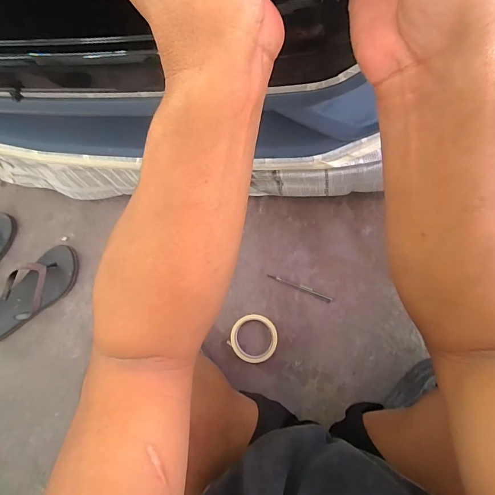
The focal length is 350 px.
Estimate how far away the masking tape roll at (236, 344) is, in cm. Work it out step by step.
Edges: (226, 341), (278, 340)
Real size across the view ≈ 10.9 cm
Size in the image = sqrt((278 - 226)^2 + (341 - 340)^2) = 52 px
Depth = focal length * real size / size in the image = 350 * 10.9 / 52 = 73.4 cm
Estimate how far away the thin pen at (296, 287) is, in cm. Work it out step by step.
Edges: (267, 273), (332, 301)
Real size across the view ≈ 15.2 cm
Size in the image = sqrt((332 - 267)^2 + (301 - 273)^2) = 71 px
Depth = focal length * real size / size in the image = 350 * 15.2 / 71 = 74.9 cm
